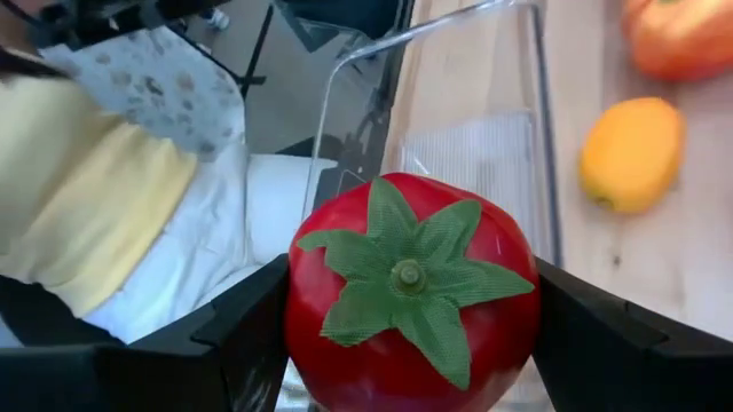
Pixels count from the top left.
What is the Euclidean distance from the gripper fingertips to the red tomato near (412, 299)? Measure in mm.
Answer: 30 millimeters
